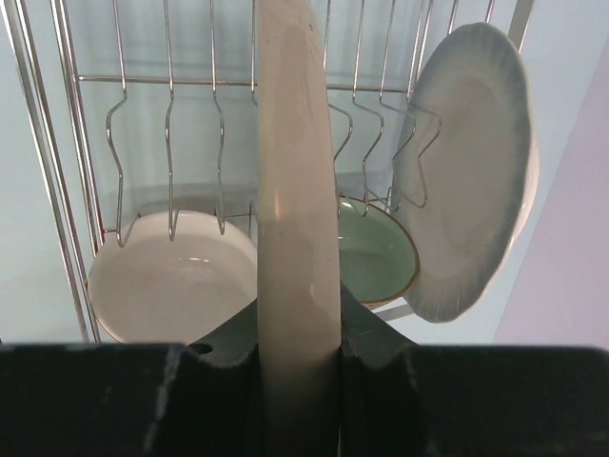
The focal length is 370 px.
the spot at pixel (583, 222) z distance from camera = 0.535 m
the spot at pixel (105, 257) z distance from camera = 0.242 m
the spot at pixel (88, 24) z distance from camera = 0.240 m
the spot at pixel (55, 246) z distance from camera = 0.293 m
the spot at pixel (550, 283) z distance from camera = 0.591 m
